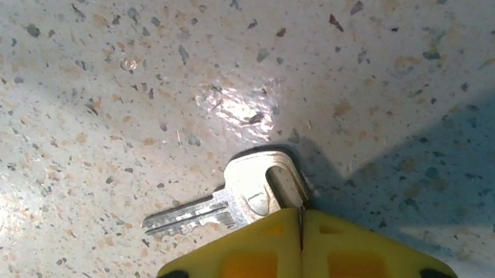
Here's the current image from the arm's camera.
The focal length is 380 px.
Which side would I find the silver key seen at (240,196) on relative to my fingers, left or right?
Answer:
left
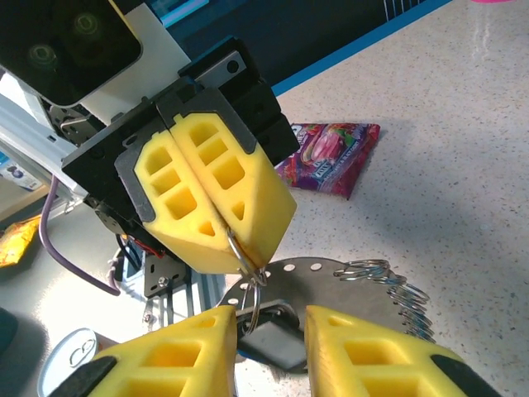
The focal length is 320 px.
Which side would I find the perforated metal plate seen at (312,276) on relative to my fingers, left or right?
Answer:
right
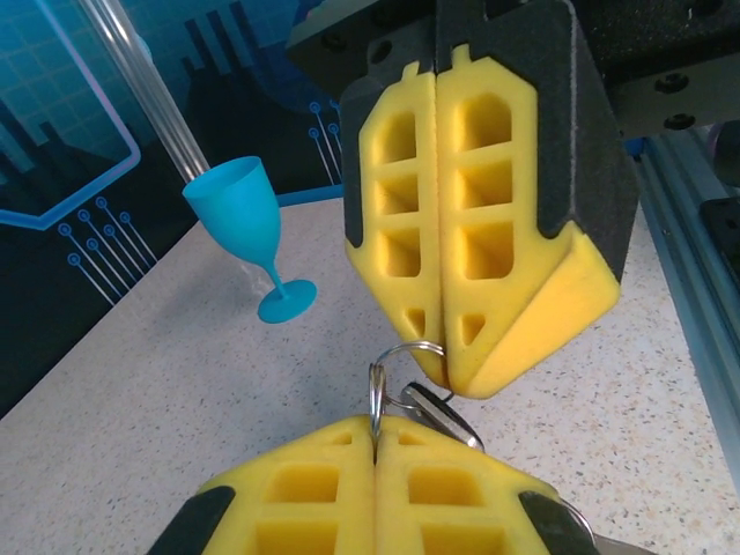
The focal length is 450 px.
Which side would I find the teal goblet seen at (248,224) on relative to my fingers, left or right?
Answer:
left
